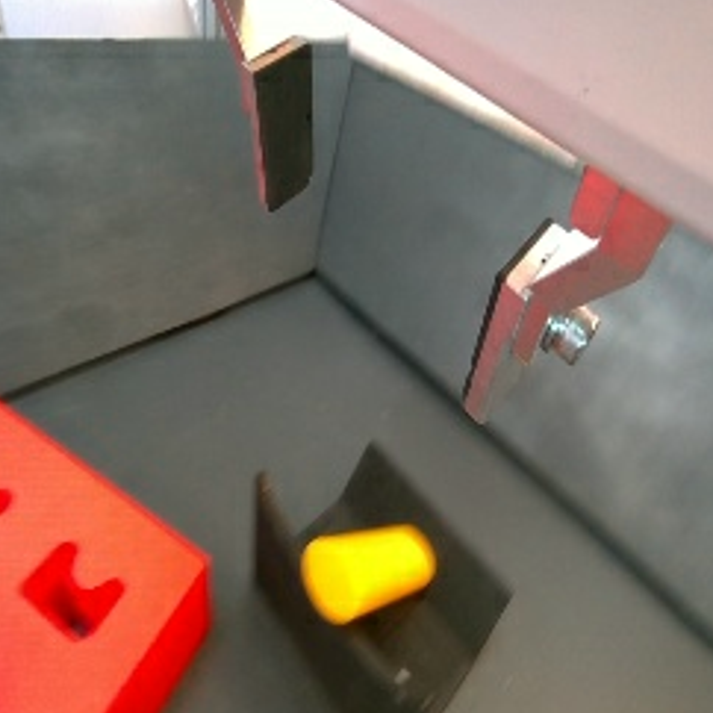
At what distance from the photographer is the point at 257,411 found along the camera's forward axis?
15.27 inches

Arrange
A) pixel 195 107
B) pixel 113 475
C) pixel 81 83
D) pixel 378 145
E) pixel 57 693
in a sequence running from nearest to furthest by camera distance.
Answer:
pixel 57 693 < pixel 113 475 < pixel 81 83 < pixel 195 107 < pixel 378 145

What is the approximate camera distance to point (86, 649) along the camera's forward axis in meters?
0.202

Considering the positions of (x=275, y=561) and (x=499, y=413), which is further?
(x=499, y=413)

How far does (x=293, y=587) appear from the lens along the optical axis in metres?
0.249

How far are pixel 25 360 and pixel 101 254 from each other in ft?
0.291

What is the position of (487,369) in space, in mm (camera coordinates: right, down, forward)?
(33, 3, 119)

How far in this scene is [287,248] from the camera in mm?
508

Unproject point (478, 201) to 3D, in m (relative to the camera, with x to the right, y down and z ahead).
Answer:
(0.123, -0.117, 0.469)

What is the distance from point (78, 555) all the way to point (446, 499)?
0.251 m

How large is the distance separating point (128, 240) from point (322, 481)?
0.239 metres

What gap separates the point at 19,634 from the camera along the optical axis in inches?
7.91

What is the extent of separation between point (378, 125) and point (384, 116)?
10mm

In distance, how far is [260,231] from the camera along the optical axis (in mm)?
489

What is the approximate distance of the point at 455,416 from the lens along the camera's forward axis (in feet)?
1.394

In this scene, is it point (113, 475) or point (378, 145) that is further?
point (378, 145)

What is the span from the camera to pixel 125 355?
1.319 feet

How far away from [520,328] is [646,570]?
31.8cm

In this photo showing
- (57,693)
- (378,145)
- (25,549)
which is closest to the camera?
(57,693)

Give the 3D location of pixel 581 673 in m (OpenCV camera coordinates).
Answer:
(0.143, 0.151, 0.290)

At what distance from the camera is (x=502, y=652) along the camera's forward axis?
0.291 m

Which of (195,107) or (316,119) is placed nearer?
(195,107)

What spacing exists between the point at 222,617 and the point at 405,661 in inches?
4.37
